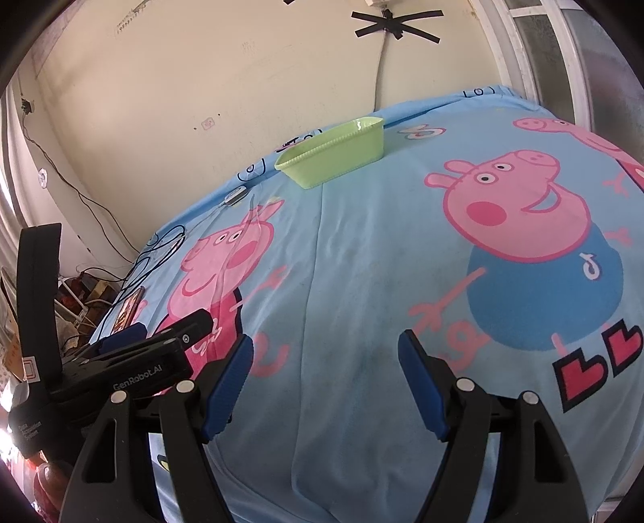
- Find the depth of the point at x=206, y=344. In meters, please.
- roughly 0.197 meters
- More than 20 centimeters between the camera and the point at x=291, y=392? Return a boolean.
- false
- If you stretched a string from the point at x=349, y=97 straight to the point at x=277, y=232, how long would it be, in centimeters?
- roughly 41.3 centimeters
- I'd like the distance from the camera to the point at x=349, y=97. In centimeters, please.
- roughly 45.9 centimeters
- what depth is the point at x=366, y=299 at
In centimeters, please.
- roughly 15.7 centimeters
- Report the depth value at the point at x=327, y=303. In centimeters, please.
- roughly 17.0 centimeters
